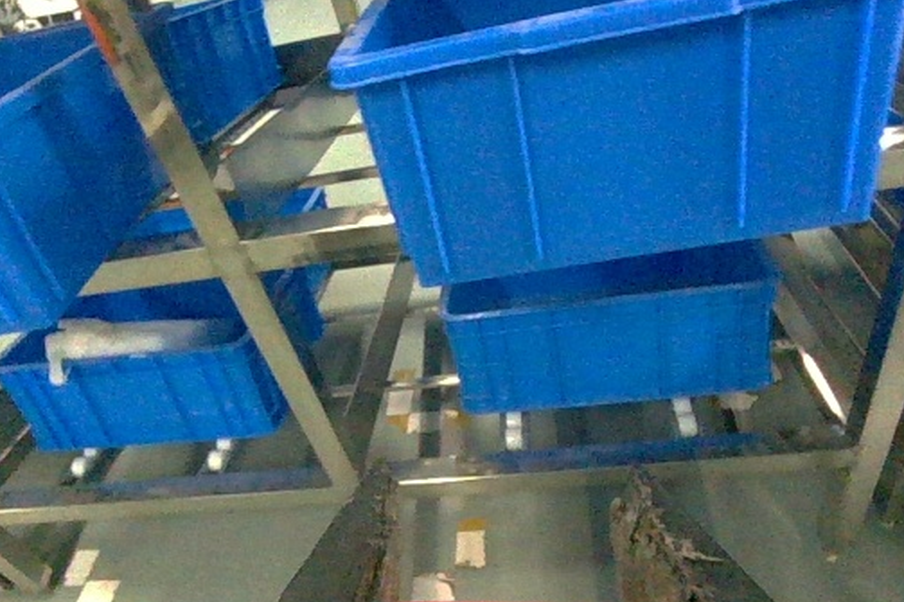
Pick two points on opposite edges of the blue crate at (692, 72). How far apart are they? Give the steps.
True size ≈ 32.1 cm
Edges: (366, 123), (899, 41)
Apparent size = √((899 - 366)² + (123 - 41)²) = 539 px
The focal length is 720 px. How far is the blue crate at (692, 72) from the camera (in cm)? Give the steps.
Depth = focal length · true size / apparent size = 720 · 32.1 / 539 = 42.9 cm
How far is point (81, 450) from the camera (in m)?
1.154
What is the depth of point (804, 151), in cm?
45.6
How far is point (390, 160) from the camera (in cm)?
47.8
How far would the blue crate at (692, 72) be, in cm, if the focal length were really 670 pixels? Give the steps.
Depth = focal length · true size / apparent size = 670 · 32.1 / 539 = 39.9 cm
